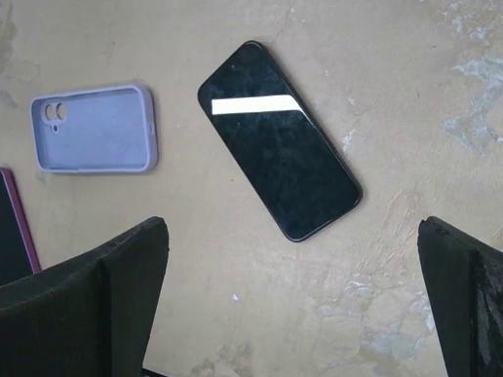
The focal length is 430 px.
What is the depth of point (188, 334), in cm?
38.5
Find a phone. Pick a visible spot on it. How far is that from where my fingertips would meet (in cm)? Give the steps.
Where the fingertips would meet: at (292, 225), depth ≈ 15.0 cm
Phone: at (282, 150), depth ≈ 31.7 cm
Forward = object depth − fingertip depth = 31.7 − 15.0 = 16.7 cm
Right of the fingertips ≈ -1.0 cm
Down from the fingertips ≈ -3.9 cm
Straight-line distance = √(forward² + right² + down²) = √(16.7² + (-1.0)² + (-3.9)²) = 17.2 cm
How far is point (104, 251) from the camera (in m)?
0.108
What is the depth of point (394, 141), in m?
0.290
